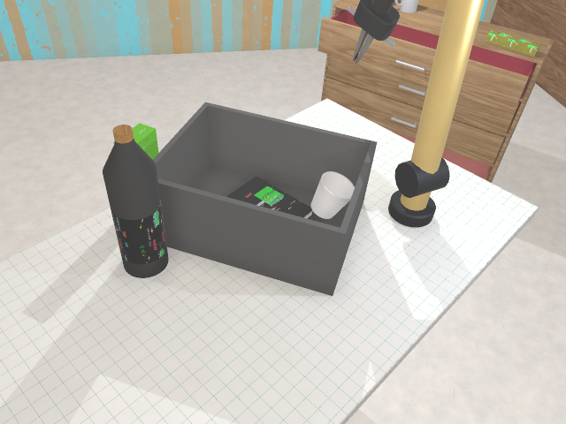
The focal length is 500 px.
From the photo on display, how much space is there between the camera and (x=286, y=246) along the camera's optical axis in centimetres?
92.1

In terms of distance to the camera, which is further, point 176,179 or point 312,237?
point 176,179

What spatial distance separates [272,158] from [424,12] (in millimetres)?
1379

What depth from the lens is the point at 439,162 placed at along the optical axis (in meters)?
1.046

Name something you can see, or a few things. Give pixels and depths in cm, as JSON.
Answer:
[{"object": "cup", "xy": [328, 201], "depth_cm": 106.8}, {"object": "bottle", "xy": [135, 206], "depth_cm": 84.9}]

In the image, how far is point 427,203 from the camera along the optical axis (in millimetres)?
1139

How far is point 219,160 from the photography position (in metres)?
1.229

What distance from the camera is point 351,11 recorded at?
3.574 ft

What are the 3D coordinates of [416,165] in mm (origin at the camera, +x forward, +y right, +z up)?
(1051, 279, 97)

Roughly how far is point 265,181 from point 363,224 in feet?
0.823

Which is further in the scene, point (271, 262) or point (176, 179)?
point (176, 179)

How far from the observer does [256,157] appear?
118.6cm

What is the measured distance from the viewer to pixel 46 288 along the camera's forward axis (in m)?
0.940

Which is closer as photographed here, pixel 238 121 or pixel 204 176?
pixel 238 121

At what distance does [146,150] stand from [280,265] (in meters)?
0.365

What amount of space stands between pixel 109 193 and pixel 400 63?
1.468 meters

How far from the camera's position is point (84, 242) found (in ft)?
3.385

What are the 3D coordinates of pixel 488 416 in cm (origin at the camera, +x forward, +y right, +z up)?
(169.0, 69.3, -69.0)
